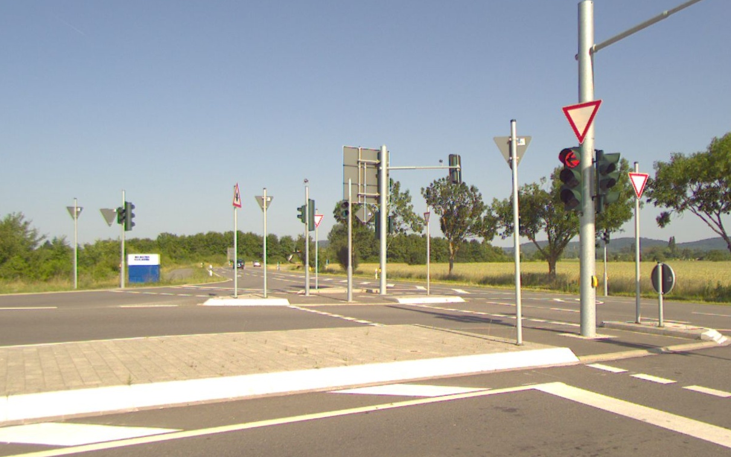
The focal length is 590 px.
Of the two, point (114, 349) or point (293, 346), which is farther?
point (293, 346)

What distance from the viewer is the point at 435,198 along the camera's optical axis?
6166 cm

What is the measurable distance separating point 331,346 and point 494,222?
45.6 m

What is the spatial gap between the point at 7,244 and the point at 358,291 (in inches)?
983

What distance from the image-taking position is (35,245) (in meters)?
43.6

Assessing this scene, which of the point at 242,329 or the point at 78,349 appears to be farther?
the point at 242,329

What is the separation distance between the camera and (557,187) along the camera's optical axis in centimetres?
1102

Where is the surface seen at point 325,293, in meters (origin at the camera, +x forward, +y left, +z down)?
(20.76, 1.40, 2.19)

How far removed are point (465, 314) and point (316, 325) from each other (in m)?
4.91

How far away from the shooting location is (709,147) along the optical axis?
1318 inches

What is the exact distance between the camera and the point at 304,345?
7955 mm

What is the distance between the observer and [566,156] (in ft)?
36.4

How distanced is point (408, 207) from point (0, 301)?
59363mm

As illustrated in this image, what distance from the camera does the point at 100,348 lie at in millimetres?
7435

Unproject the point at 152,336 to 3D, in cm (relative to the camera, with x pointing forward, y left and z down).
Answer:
(865, 311, 152)

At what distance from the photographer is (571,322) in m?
12.3

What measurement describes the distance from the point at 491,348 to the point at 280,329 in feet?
11.8

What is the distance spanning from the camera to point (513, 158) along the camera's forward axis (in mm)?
9106

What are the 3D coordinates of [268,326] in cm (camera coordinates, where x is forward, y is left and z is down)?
(1023, 167, 163)

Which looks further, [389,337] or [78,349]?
[389,337]

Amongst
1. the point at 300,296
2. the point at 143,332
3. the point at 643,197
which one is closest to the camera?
the point at 143,332

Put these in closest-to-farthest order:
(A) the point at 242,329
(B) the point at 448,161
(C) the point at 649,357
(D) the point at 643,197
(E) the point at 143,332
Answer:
(C) the point at 649,357
(E) the point at 143,332
(A) the point at 242,329
(B) the point at 448,161
(D) the point at 643,197

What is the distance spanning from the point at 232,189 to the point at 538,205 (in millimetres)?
35039
